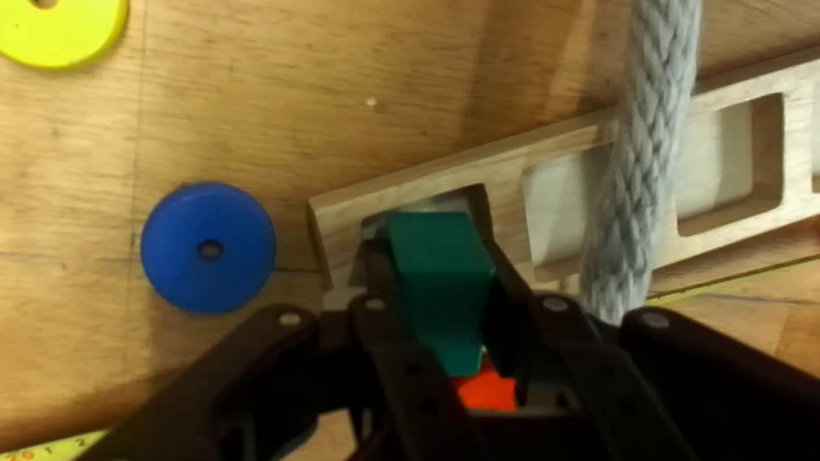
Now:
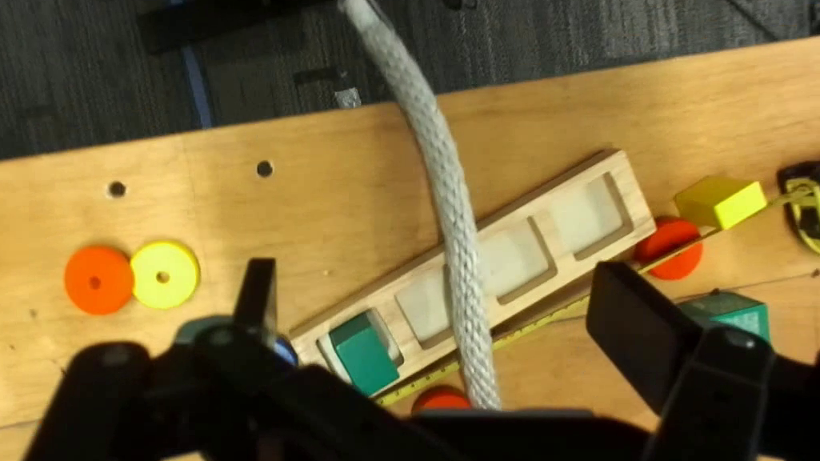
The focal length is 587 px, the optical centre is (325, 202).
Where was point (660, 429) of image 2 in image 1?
on the gripper
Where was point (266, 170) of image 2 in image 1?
out of view
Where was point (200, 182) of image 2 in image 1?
out of view
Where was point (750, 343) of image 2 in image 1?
on the gripper
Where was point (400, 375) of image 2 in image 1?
hidden
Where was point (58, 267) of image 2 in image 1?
out of view
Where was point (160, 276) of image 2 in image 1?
out of view
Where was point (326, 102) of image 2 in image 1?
out of view
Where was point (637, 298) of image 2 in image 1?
on the gripper
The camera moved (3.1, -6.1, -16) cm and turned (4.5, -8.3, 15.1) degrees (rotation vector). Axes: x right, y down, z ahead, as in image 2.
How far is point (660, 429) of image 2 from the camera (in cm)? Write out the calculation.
In image 1: it moves with the camera, so can't triangulate
Depth ≈ 8.3 cm
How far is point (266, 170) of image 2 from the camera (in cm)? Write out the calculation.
In image 1: out of view, so can't triangulate
Depth ≈ 31.6 cm
